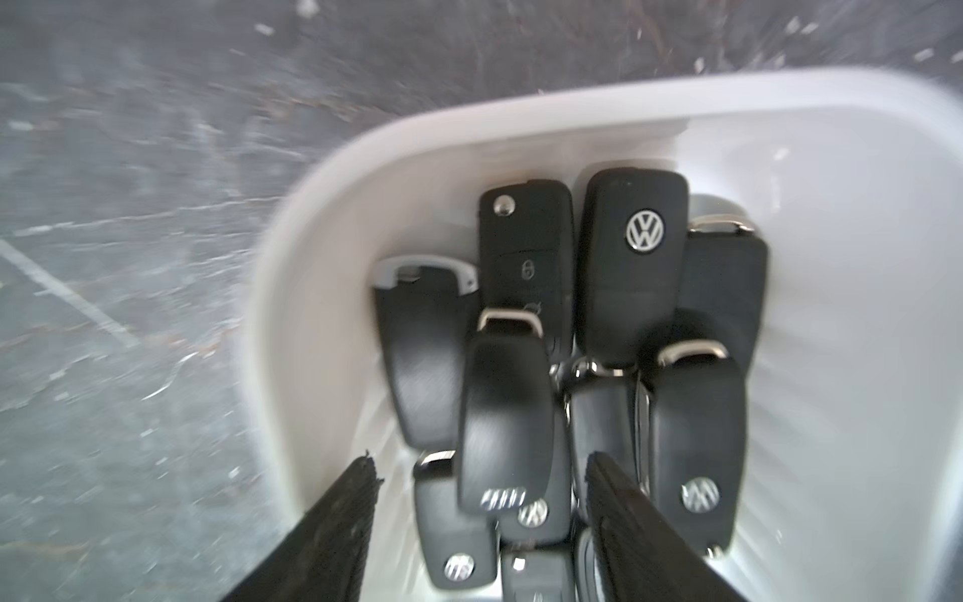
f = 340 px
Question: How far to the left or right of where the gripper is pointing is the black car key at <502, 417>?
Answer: Roughly 0.7 cm to the right.

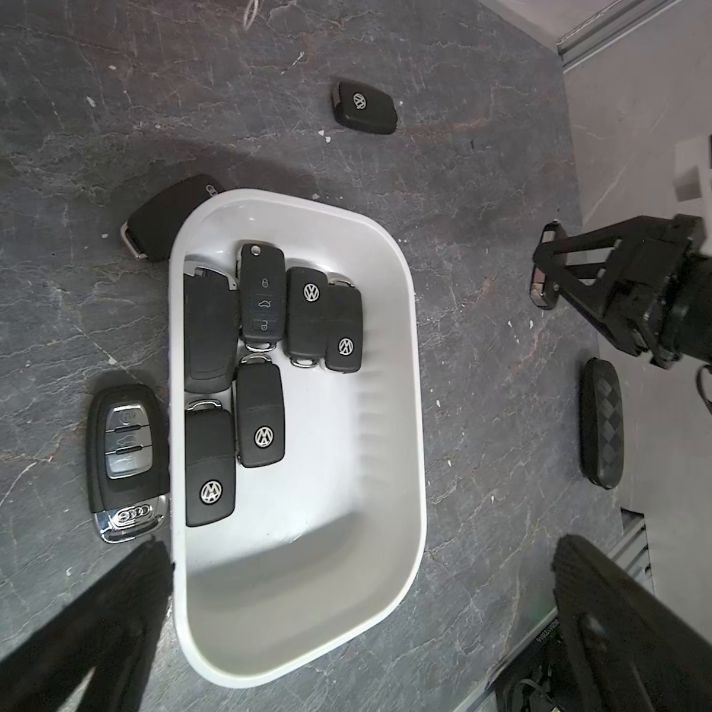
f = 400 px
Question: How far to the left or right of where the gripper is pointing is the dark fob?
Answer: Roughly 11.5 cm to the left.

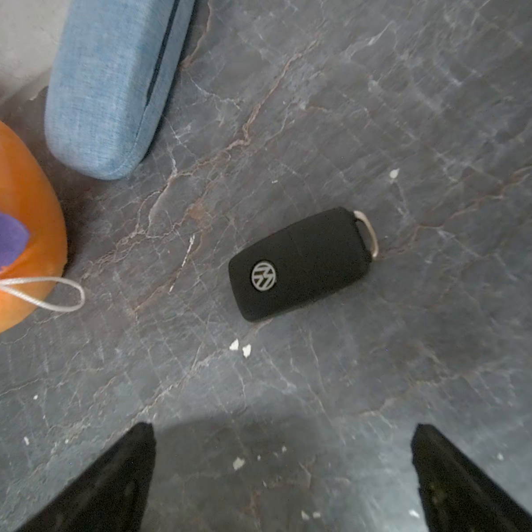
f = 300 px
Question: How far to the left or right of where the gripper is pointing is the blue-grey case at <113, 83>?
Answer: Roughly 9.0 cm to the left.

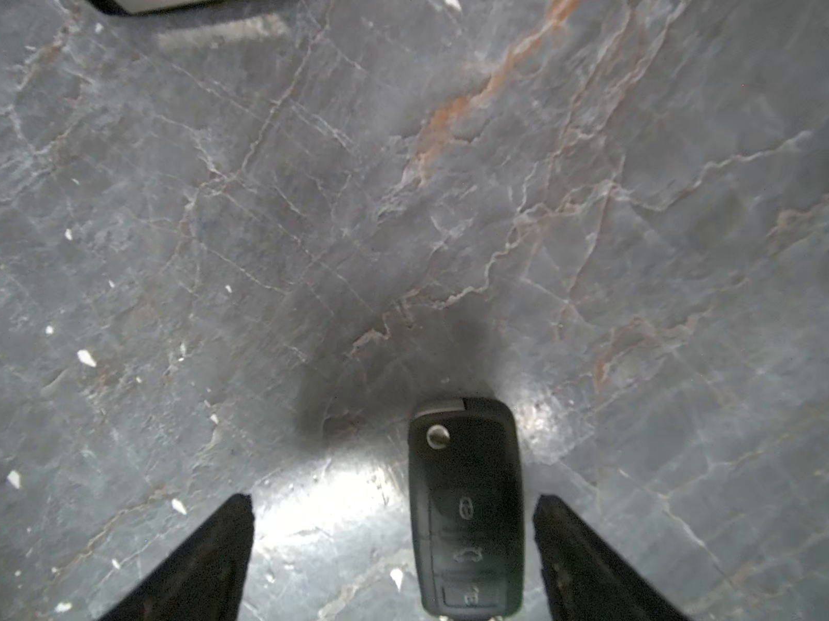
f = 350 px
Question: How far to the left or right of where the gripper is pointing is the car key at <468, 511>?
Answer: Roughly 1.9 cm to the right.

